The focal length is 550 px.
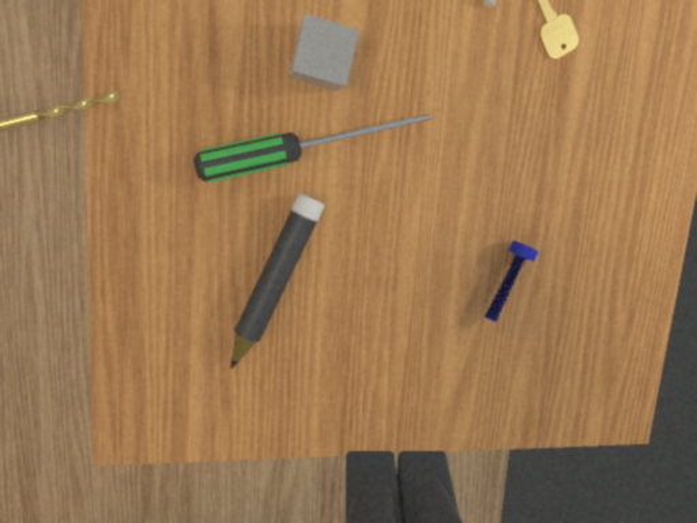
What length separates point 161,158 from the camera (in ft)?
1.070

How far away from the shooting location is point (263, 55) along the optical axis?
325mm

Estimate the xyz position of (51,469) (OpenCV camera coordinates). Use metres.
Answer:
(-0.192, 0.134, 0.352)

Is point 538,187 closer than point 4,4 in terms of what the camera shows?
No

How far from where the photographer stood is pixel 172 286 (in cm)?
34.3

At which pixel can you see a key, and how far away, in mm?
(556, 32), 352 mm

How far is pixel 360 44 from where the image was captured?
1.096 ft

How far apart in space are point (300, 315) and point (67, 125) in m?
0.179

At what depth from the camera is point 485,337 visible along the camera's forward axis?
39.1 centimetres

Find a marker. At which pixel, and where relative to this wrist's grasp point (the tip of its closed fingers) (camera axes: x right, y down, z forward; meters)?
[275,274], offset (-0.055, -0.035, 0.221)

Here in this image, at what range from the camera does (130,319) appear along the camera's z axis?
1.122 ft

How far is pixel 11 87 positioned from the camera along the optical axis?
0.998 ft

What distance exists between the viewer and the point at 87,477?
0.358 m

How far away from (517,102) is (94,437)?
352 mm

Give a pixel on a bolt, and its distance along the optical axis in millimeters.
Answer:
(509, 278), 372 millimeters

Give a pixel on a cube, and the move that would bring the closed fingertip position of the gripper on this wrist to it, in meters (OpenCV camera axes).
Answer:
(323, 53), offset (-0.024, -0.157, 0.188)

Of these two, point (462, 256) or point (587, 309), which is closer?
point (462, 256)

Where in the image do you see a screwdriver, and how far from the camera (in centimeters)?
[270, 151], 31.9 centimeters

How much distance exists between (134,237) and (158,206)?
0.024m

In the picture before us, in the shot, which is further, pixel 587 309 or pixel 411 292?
pixel 587 309

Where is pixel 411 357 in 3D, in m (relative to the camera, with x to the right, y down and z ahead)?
(0.045, 0.068, 0.384)

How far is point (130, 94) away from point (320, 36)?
0.116 metres
